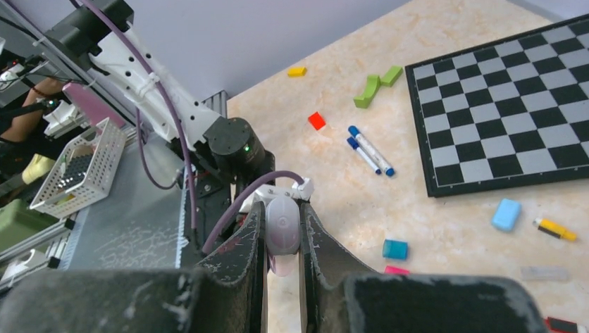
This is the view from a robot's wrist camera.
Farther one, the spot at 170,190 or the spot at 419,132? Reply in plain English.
The spot at 170,190 is the more distant one.
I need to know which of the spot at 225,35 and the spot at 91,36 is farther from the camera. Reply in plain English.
The spot at 225,35 is further.
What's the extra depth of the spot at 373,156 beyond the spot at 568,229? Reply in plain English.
0.176 m farther.
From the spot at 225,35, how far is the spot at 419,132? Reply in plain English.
The distance is about 0.600 m.
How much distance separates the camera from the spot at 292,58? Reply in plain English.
The depth is 0.921 m.
